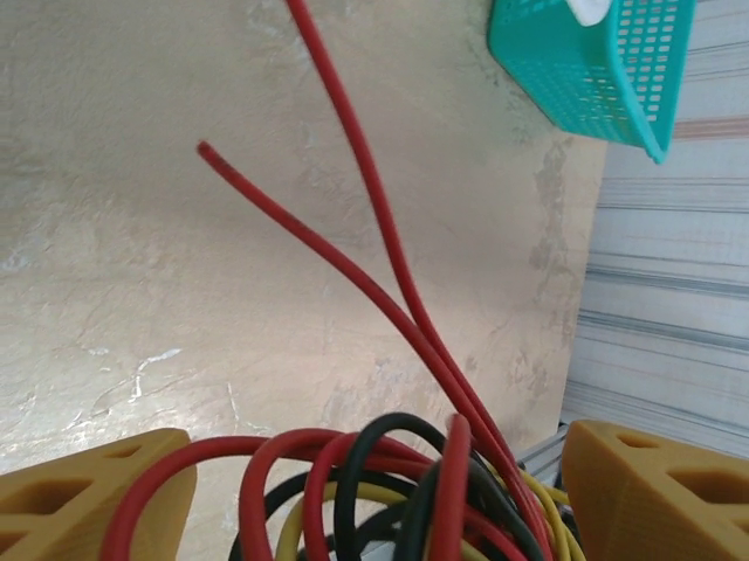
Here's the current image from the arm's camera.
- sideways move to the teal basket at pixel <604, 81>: right by 17 centimetres
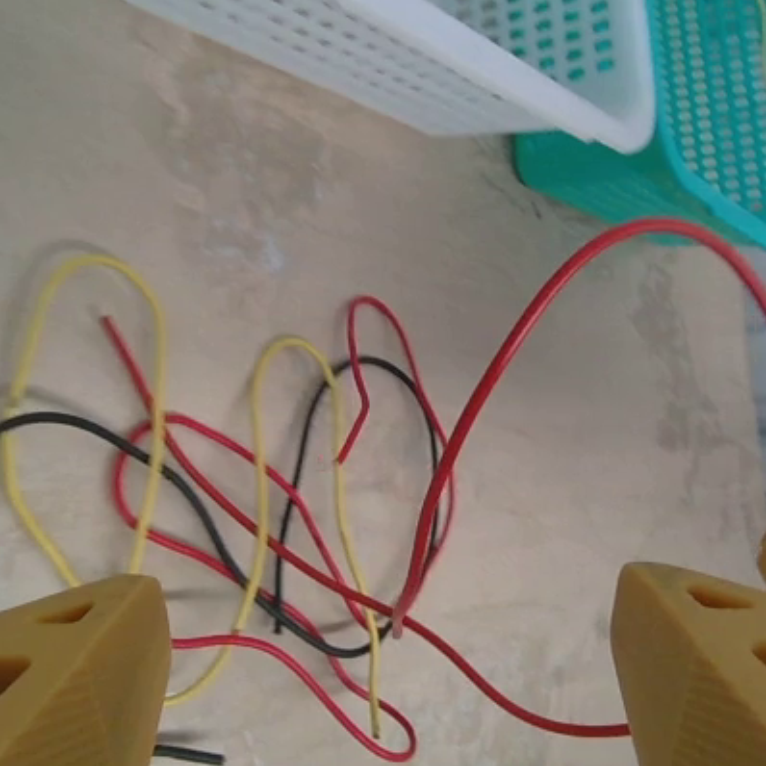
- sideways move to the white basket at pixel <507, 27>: right by 6 centimetres
